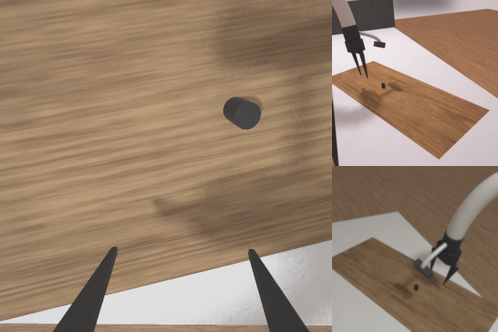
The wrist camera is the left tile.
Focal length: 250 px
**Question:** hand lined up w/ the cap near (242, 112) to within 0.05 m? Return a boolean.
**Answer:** False

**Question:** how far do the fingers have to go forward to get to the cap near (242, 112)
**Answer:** Looks like 4.5 cm.

